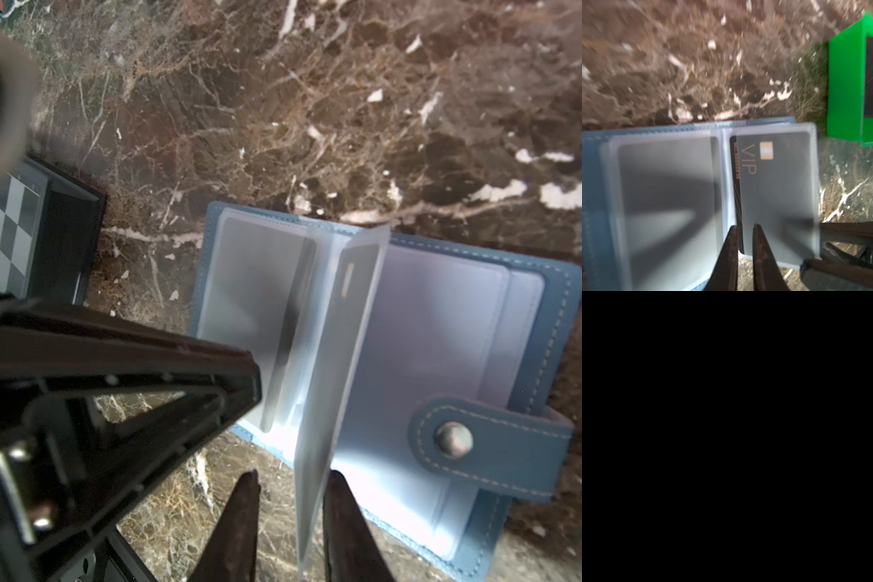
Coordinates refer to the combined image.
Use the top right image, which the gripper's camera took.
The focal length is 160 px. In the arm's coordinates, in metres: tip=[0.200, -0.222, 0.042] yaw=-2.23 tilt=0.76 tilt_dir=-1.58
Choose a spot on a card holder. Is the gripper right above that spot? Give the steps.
Card holder: at (591, 201)
Going straight down, the gripper lands at: (718, 215)
Error right in the image ≈ -0.067 m
Error up in the image ≈ 0.026 m
Image right, in the arm's axes = (cos(yaw), sin(yaw)) = (cos(-2.23), sin(-2.23)) = (-0.612, -0.790)
Image up, in the arm's axes = (-sin(yaw), cos(yaw)) = (0.790, -0.612)
Move = error right * image right + error up * image up = -0.067 * (-0.612, -0.790) + 0.026 * (0.790, -0.612) = (0.062, 0.037) m
Target = tip + move = (0.200, -0.222) + (0.062, 0.037) = (0.262, -0.185) m
Length of the move = sqrt(0.062^2 + 0.037^2) = 0.072 m
Lined up (within 0.02 m)? 0.072 >= 0.02, so no
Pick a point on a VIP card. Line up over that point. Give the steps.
VIP card: at (777, 181)
Going straight down, the gripper lands at: (718, 215)
Error right in the image ≈ 0.027 m
Error up in the image ≈ 0.025 m
Image right, in the arm's axes = (cos(yaw), sin(yaw)) = (cos(-2.23), sin(-2.23)) = (-0.612, -0.790)
Image up, in the arm's axes = (-sin(yaw), cos(yaw)) = (0.790, -0.612)
Move = error right * image right + error up * image up = 0.027 * (-0.612, -0.790) + 0.025 * (0.790, -0.612) = (0.003, -0.037) m
Target = tip + move = (0.200, -0.222) + (0.003, -0.037) = (0.203, -0.259) m
Length of the move = sqrt(0.003^2 + (-0.037)^2) = 0.037 m
Lined up to begin with (within 0.02 m)? 0.037 >= 0.02, so no
